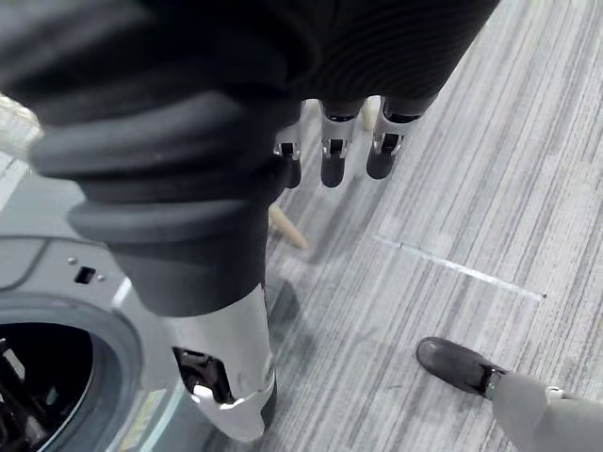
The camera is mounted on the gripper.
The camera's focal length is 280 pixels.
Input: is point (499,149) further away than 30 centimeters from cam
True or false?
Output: True.
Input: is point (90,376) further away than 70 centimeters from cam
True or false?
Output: False.
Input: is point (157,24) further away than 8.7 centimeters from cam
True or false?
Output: False.
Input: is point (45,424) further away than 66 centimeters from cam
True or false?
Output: False.
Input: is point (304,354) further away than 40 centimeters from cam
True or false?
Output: True.
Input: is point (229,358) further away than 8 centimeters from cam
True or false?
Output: False.
